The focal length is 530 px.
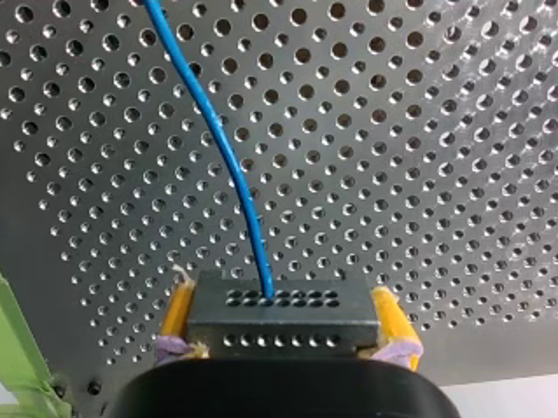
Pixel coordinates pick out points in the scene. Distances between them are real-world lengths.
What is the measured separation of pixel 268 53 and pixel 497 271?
8.52 inches

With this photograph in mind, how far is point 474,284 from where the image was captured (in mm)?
368

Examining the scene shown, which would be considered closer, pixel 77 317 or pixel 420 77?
pixel 420 77

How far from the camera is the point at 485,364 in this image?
411 mm

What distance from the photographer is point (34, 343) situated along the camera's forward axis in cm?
38.5

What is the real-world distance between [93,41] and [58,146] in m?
0.066

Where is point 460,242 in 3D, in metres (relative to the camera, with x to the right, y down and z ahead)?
(0.121, 0.022, 0.350)

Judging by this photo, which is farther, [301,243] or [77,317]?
[77,317]

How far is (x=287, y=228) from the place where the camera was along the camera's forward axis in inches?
13.40

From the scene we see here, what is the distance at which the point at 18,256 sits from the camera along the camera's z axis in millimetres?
342

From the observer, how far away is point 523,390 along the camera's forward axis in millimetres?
427

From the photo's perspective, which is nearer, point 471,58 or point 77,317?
point 471,58

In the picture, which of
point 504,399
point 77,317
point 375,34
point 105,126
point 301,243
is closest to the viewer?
point 375,34

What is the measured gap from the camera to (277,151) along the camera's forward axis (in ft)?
1.026

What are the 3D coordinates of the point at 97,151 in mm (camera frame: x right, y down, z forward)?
(-105, -33, 306)

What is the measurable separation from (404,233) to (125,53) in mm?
201

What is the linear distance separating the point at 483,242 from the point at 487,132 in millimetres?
79

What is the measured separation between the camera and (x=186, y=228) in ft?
1.112

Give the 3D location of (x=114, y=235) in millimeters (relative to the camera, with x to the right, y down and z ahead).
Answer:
(-106, 17, 339)

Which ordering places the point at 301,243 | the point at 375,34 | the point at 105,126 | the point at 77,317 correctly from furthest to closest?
the point at 77,317 → the point at 301,243 → the point at 105,126 → the point at 375,34

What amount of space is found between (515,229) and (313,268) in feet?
0.439

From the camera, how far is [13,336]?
0.380 metres

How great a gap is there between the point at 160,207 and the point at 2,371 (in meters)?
0.194
